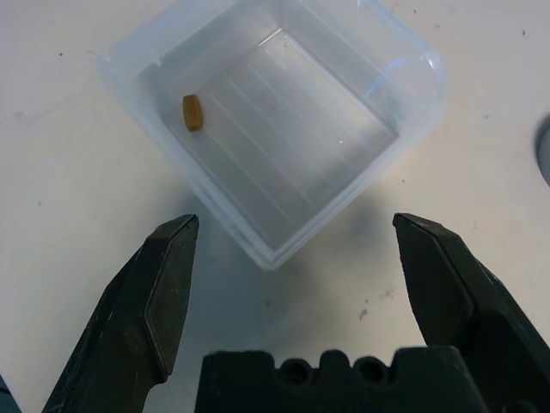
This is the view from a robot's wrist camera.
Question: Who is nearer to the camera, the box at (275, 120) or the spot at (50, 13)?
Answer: The box at (275, 120) is the nearer one.

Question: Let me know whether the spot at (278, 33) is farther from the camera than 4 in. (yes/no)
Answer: Yes.

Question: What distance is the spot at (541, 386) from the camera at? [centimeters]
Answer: Roughly 6.3 cm.

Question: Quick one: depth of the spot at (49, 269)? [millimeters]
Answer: It's roughly 173 mm from the lens.

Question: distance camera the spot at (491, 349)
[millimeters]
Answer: About 75 mm from the camera.

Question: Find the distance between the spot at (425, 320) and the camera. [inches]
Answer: 4.0 in, roughly.

